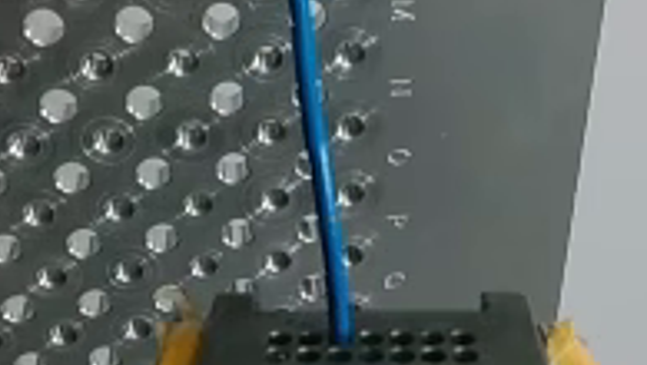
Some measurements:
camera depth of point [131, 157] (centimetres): 25.1
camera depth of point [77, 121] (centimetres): 24.4
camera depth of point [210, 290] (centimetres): 27.5
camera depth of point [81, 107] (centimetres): 24.3
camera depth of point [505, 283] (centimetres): 28.3
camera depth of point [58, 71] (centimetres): 23.7
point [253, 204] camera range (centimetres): 26.1
